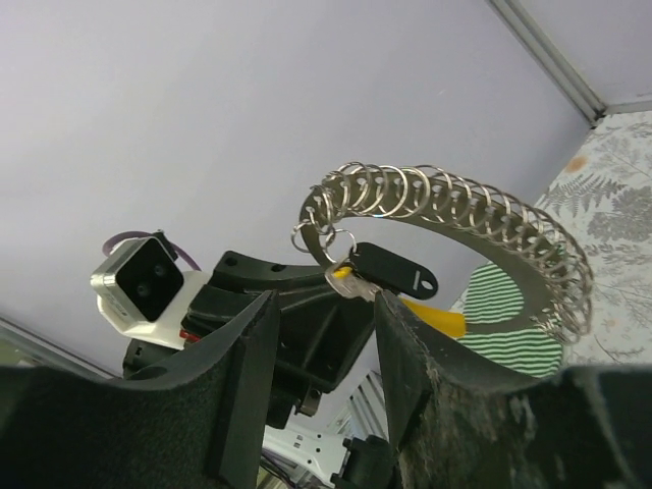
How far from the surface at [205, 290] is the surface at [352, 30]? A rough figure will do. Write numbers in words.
Six hundred thirty-five millimetres.
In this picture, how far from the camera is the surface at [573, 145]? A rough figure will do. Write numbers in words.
Eight hundred forty-two millimetres.
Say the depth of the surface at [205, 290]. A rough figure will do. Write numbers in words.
Two hundred thirty-seven millimetres.
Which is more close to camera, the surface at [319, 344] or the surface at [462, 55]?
The surface at [319, 344].
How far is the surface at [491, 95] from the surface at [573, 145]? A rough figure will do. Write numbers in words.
Two hundred twenty-four millimetres.
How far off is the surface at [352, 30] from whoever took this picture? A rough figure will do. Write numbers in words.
Seven hundred four millimetres.
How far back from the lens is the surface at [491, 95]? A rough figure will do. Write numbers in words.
Seven hundred eighty-two millimetres.
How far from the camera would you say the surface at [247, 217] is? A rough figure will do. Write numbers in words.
Seven hundred forty-seven millimetres.
